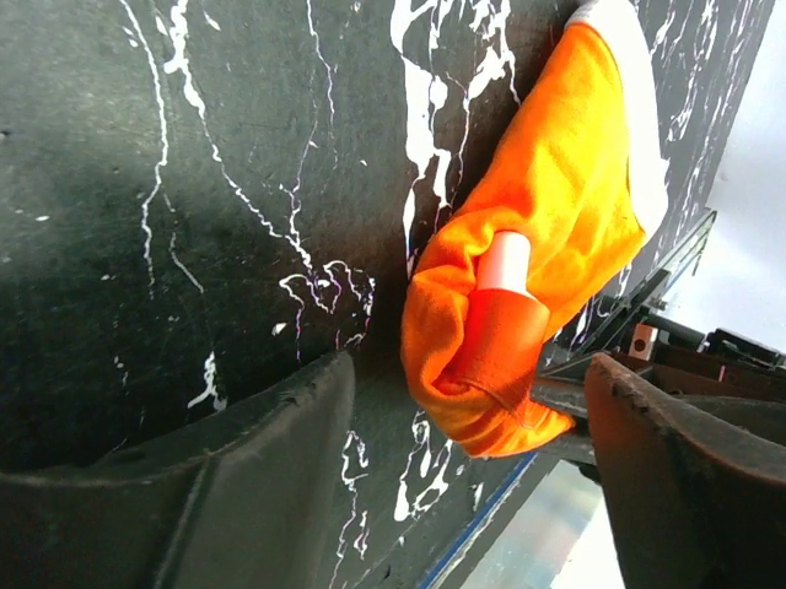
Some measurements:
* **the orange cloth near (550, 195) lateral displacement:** right 2.7 centimeters
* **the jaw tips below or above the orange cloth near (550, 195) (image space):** below
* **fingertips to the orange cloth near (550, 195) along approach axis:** 5.1 centimeters
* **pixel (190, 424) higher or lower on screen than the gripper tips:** lower
